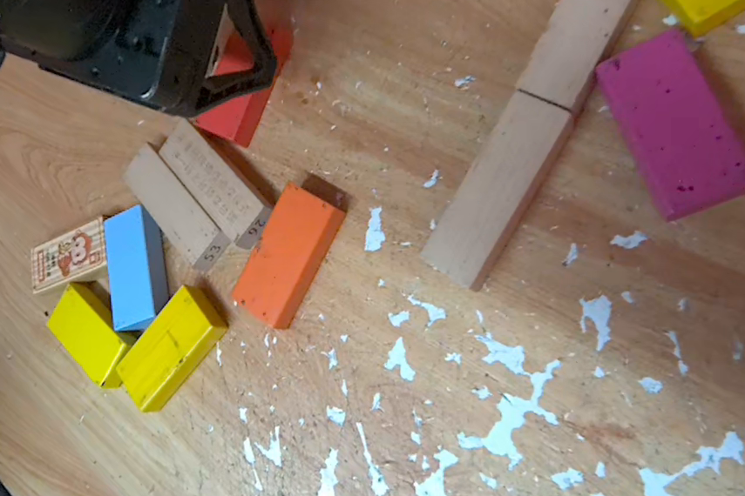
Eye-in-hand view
Measured along its longest side, the purple block at (683, 143) is about 61 mm.
As for the yellow plank at (78, 320) and the purple block at (683, 143), the farther away is the yellow plank.
